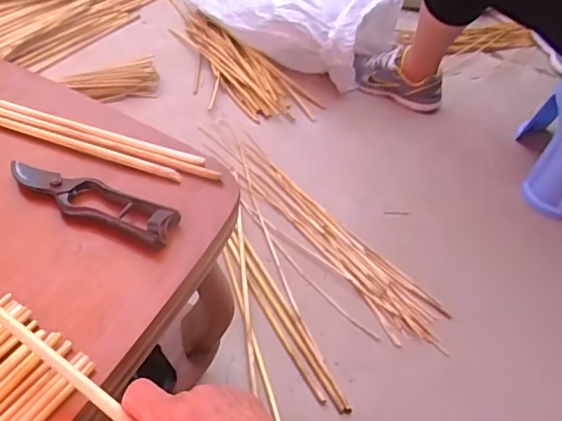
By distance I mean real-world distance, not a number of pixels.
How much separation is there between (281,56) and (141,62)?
0.348 m

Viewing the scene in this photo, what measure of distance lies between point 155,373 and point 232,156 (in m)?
0.586

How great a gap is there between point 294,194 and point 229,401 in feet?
2.617

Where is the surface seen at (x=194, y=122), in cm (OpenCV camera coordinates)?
(-20.6, -20.8, 122.6)

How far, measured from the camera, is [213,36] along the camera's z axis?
1466 mm

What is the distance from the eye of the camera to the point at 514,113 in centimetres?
142.5

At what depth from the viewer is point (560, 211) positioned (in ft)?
3.714

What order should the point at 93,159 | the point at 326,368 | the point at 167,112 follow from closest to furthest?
the point at 93,159 → the point at 326,368 → the point at 167,112

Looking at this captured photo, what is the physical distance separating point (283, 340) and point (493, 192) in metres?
0.620

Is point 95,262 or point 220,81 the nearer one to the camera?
point 95,262

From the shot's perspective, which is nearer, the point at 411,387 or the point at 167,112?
the point at 411,387

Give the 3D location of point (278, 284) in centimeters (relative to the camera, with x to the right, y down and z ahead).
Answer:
(-0.9, 13.3, 94.4)

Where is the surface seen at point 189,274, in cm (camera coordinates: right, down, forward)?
(-8.2, 5.7, 45.6)

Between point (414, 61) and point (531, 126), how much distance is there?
29.8cm

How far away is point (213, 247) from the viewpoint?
0.487 m

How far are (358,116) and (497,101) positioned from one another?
35.0 centimetres

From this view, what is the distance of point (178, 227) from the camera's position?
1.595ft

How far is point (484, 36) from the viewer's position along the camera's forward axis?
157.8 centimetres

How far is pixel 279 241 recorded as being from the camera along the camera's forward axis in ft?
3.319

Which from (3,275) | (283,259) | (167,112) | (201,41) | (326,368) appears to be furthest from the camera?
(201,41)

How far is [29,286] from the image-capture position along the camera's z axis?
43.0 centimetres

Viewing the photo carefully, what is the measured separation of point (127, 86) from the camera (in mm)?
1255

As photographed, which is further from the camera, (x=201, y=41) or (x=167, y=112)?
(x=201, y=41)
